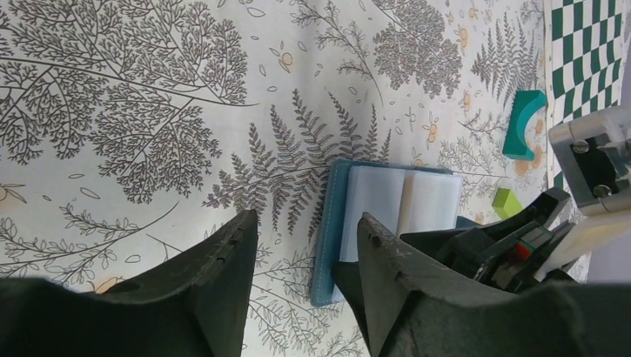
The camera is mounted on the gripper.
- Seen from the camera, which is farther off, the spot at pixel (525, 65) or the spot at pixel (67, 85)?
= spot at pixel (525, 65)
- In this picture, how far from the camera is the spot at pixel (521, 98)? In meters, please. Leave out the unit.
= 0.419
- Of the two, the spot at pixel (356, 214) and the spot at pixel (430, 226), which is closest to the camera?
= spot at pixel (356, 214)
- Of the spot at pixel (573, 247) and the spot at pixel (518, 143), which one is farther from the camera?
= spot at pixel (518, 143)
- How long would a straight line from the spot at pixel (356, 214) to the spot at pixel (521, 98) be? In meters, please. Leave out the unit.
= 0.283
